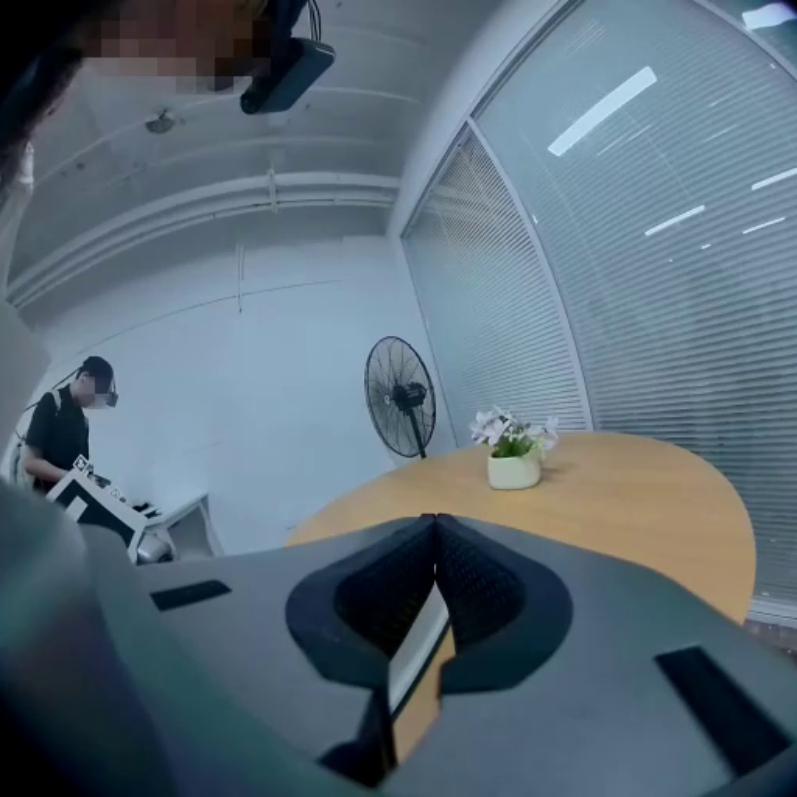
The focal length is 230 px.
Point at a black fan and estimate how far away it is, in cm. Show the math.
Pixel: (397, 383)
Opposite edges: (400, 340), (400, 455)
Size in the image = 455 - 340 = 115 px
Real size ≈ 75.5 cm
Depth = focal length * real size / size in the image = 230 * 75.5 / 115 = 151.0 cm
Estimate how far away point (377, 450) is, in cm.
172.4
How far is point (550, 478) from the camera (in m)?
0.51
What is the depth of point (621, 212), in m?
0.50
